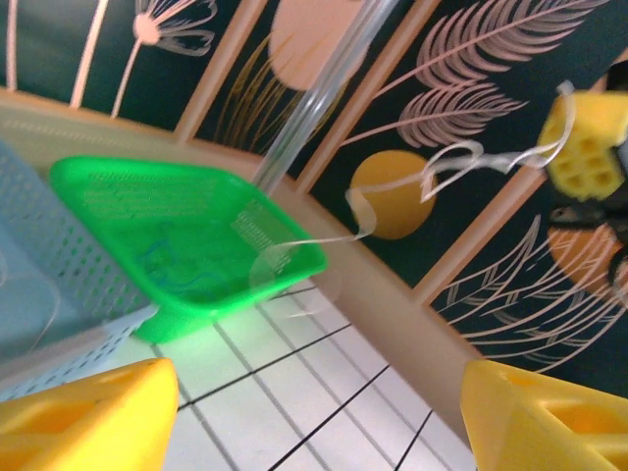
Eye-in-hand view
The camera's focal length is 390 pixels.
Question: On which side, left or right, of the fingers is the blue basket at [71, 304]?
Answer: Left, that's it.

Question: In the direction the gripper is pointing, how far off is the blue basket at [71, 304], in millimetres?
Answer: Roughly 255 mm.

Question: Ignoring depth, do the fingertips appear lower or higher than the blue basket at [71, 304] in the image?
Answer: In the image, the fingertips appear lower than the blue basket at [71, 304].

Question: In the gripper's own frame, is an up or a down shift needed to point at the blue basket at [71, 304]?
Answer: You'd move down.

